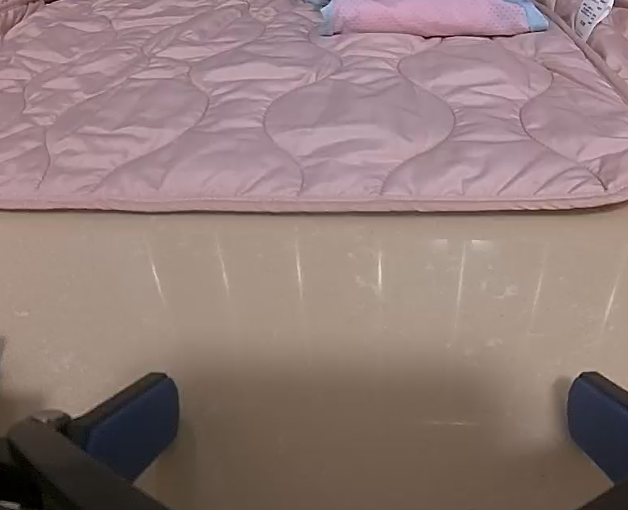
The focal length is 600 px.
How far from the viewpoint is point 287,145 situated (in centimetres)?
25.9

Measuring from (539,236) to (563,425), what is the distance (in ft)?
0.274

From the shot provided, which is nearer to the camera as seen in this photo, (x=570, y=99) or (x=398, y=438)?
(x=398, y=438)

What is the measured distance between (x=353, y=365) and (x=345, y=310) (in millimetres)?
22

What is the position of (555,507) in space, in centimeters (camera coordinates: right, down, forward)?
(5.7, 6.2, 12.9)

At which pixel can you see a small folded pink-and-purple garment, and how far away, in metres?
(426,3), 0.352 metres

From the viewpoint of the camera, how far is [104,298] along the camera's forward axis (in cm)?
19.9

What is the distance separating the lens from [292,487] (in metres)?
0.141

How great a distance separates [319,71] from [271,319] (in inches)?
7.22

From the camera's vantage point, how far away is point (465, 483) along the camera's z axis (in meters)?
0.138

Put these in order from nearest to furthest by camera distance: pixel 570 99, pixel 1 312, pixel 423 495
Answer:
1. pixel 423 495
2. pixel 1 312
3. pixel 570 99

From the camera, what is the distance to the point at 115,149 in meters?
0.267

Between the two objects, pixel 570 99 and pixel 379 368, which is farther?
pixel 570 99

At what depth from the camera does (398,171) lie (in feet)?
0.774

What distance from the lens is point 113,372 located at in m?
0.173

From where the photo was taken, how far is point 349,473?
0.470 ft

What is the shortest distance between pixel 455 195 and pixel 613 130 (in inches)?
3.70

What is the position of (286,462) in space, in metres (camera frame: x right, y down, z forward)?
(-0.008, 0.053, 0.147)
